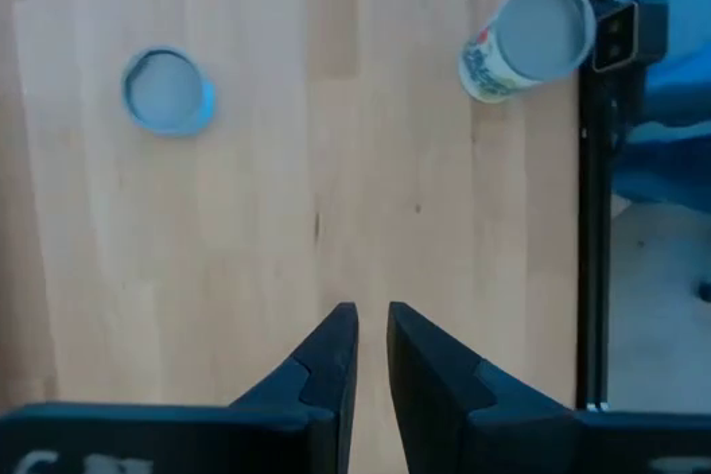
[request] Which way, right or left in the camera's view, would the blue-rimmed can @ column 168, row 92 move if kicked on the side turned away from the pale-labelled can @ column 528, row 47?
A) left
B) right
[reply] B)
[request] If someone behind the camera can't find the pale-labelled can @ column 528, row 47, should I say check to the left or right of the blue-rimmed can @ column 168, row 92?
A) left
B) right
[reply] B)
